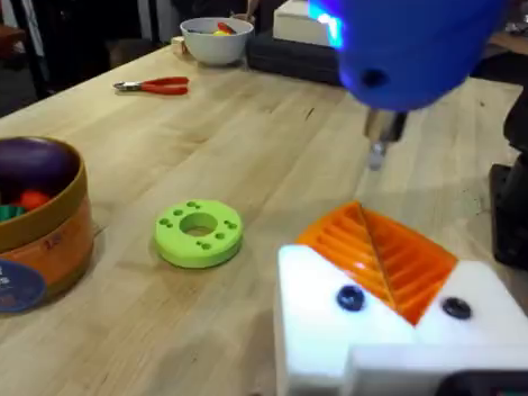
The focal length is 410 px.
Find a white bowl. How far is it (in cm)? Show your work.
Pixel: (215, 38)
Edge pixels: (184, 41), (246, 41)
Size in pixels = 246 − 184 = 62 px
Physical size ≈ 12.4 cm
Depth = focal length × physical size ÷ size in pixels = 410 × 12.4 ÷ 62 = 82.0 cm
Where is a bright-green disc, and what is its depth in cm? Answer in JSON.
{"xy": [198, 232], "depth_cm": 42.3}
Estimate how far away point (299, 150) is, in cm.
58.3
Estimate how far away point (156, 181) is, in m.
0.505
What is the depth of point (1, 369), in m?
0.298
